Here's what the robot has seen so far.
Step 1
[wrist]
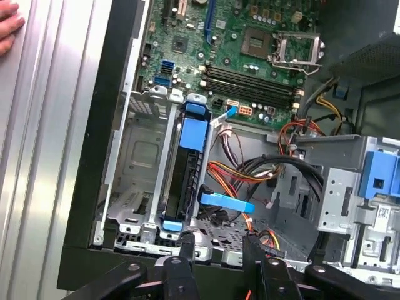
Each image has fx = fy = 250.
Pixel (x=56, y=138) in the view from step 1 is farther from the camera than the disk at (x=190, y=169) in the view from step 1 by 0.13 m.
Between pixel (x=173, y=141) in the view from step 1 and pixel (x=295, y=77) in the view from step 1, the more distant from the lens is pixel (x=295, y=77) in the view from step 1.
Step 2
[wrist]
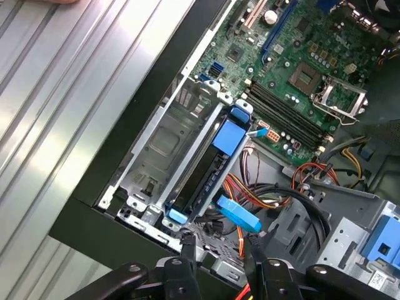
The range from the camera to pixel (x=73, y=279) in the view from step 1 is 0.20 m.
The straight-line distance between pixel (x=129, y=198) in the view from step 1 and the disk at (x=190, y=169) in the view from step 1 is 0.12 m.
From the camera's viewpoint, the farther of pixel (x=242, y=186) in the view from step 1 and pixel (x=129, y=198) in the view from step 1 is pixel (x=242, y=186) in the view from step 1.
